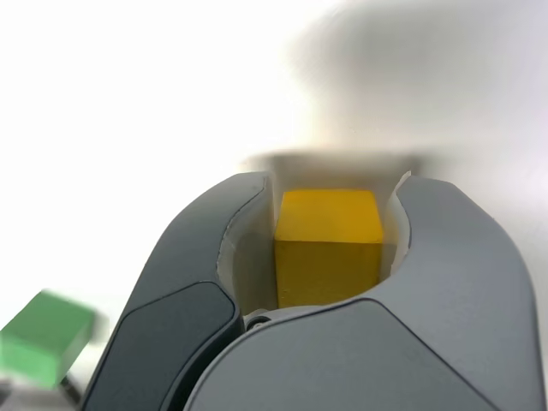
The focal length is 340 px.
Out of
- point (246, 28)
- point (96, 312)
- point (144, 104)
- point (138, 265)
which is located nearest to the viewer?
point (246, 28)

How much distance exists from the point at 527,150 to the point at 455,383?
143 mm

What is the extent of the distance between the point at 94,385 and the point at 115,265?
0.173m

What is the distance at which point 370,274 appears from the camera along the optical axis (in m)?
0.123

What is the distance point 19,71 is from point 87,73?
3.5 centimetres

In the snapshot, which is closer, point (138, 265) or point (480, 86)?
point (480, 86)

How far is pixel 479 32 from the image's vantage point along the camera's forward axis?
12.9 cm

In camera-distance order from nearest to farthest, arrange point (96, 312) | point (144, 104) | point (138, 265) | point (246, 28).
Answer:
point (246, 28) → point (144, 104) → point (138, 265) → point (96, 312)

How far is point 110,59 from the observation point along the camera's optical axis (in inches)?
5.95

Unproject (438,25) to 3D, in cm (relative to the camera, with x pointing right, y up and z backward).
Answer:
(6.5, 7.1, -12.9)

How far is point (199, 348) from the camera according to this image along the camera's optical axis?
0.205 ft

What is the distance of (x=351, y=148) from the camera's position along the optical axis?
159 mm

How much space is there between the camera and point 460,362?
0.170 feet

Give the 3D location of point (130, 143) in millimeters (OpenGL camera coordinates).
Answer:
(-72, 32, -171)

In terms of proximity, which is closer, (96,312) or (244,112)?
(244,112)

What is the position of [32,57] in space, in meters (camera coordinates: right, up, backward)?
(-0.112, 0.069, -0.155)

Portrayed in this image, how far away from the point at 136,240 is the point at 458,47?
19.2 cm

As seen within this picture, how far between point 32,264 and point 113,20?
0.572 ft

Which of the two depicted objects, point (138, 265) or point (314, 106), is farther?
point (138, 265)

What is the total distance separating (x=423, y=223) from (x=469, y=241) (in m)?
0.010

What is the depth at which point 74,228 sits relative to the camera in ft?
0.673

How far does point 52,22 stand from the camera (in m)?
0.146

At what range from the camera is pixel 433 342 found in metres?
0.055
